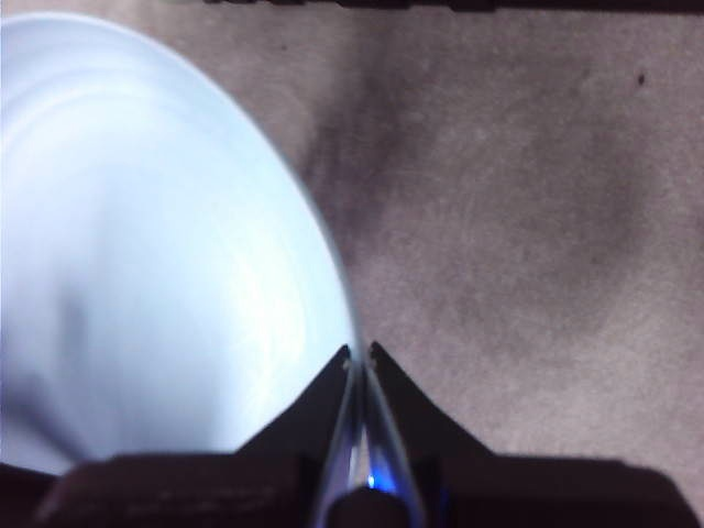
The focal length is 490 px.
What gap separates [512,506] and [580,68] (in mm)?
244

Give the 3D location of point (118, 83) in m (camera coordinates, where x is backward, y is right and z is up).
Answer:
(-0.181, -0.088, 0.065)

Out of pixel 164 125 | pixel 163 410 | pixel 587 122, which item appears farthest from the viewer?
pixel 587 122

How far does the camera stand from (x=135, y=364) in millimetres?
210

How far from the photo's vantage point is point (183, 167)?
187 millimetres

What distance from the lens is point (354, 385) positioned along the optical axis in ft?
0.368

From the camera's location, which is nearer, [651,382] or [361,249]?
[651,382]

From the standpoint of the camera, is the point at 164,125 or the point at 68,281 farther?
the point at 68,281

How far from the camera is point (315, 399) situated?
97mm

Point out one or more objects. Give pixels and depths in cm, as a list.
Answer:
- plate [143,241]: 19.9 cm

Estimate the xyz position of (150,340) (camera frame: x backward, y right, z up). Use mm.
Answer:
(-206, -87, -32)

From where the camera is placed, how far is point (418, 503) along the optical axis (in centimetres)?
7.0

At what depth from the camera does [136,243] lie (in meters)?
0.201

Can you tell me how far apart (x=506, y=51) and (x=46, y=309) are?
0.839 feet

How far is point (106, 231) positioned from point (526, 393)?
0.686 feet

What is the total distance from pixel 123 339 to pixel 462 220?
17.6 centimetres

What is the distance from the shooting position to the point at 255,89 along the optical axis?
13.66 inches

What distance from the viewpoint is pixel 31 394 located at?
0.223m
